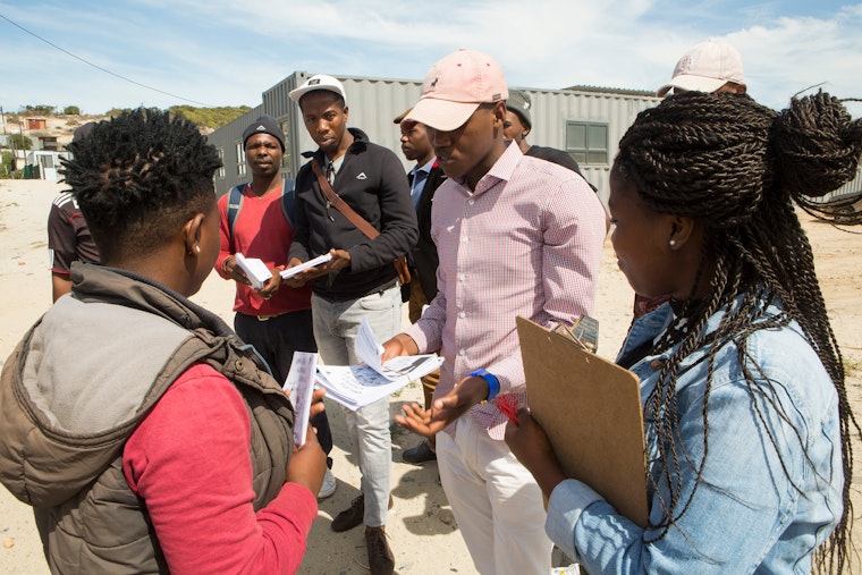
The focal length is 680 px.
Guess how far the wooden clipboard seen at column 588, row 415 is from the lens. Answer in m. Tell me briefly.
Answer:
0.93 m or so.
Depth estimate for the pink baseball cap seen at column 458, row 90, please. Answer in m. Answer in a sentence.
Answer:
The camera is 1.35 m from the pink baseball cap seen at column 458, row 90.
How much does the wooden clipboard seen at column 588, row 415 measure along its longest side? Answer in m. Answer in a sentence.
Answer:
I'd guess 0.32 m.
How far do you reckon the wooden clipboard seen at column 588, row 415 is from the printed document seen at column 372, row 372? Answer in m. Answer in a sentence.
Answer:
It's about 0.56 m.
